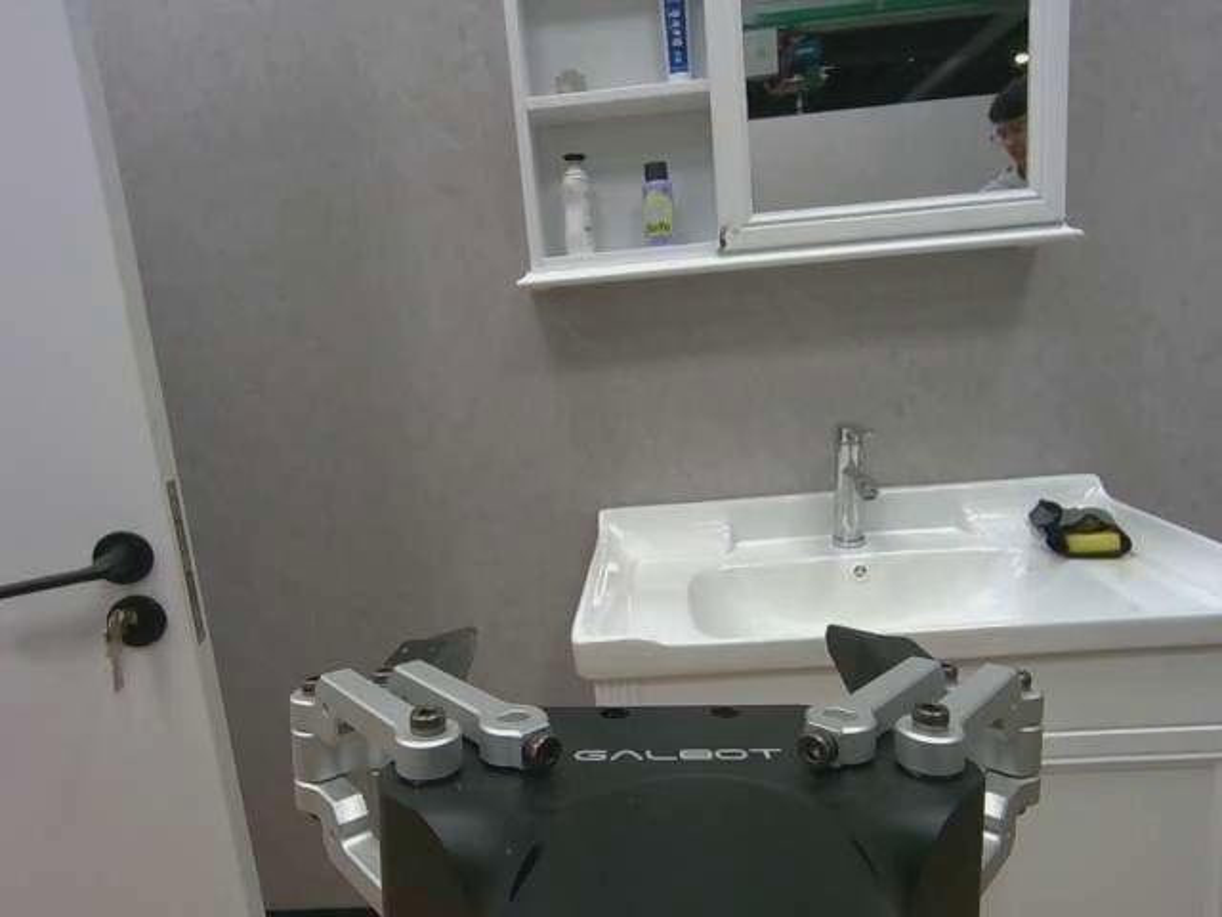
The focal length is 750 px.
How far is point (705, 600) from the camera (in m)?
0.774
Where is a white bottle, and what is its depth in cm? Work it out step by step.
Location: (575, 186)
Edges: (573, 153), (580, 252)
Span in the image = sqrt((580 - 573)^2 + (252 - 153)^2) = 99 px
Real span: about 9.4 cm
Depth = focal length * real span / span in the image = 750 * 9.4 / 99 = 71.2 cm
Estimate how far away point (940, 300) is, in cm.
84.8
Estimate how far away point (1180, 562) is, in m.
0.671
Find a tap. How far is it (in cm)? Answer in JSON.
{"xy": [850, 467], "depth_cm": 79.2}
